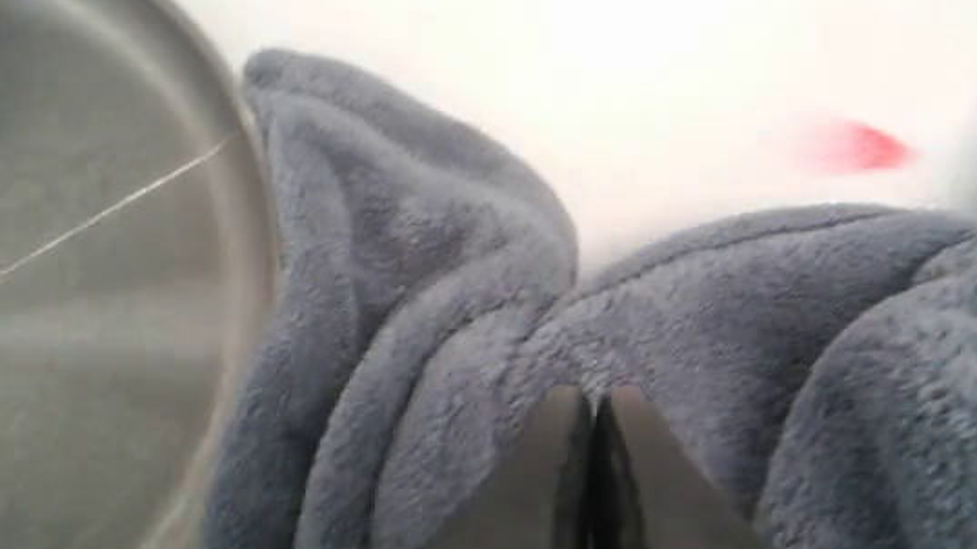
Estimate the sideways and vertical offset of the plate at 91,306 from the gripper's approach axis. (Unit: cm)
Left: 15.1 centimeters, down: 4.2 centimeters.

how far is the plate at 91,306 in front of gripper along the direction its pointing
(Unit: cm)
15.7 centimeters.

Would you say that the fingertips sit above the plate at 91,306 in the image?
No.

